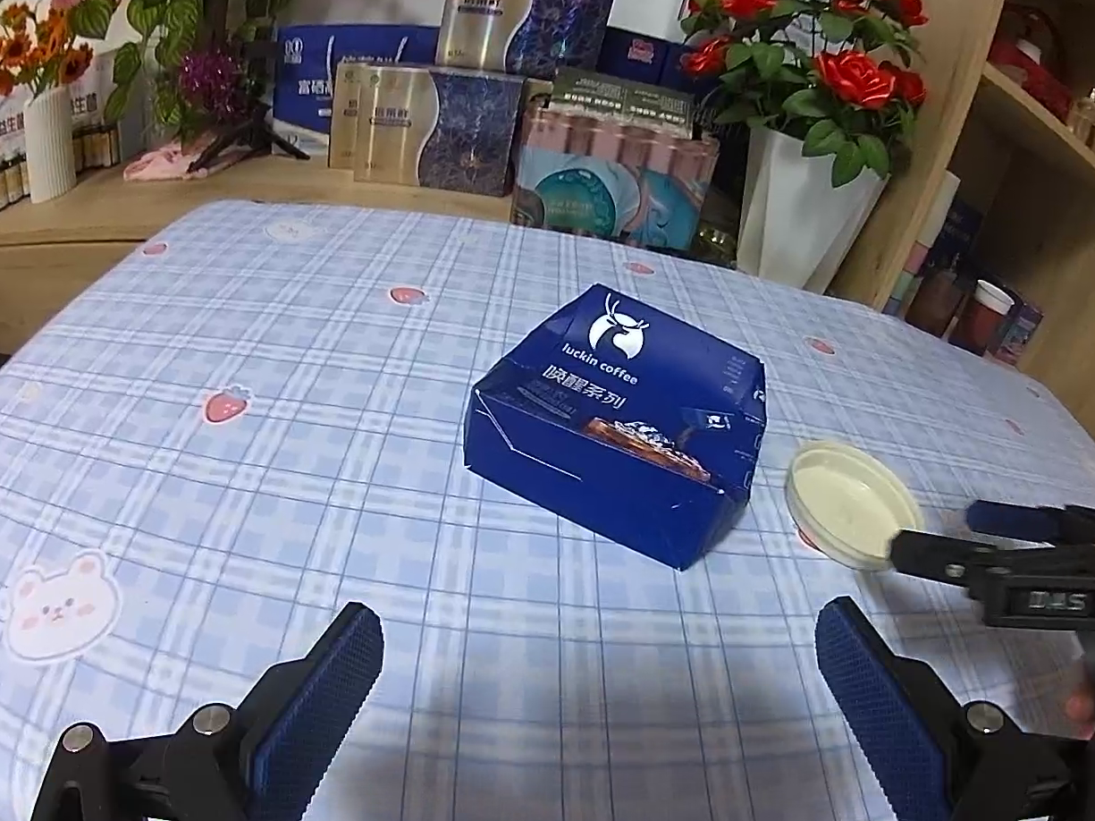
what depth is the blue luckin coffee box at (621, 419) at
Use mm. I'd say 284 mm.
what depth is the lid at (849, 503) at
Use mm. I'd say 299 mm.
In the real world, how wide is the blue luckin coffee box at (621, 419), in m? About 0.145 m across.
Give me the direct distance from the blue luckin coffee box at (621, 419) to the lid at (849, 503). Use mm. I get 145 mm.
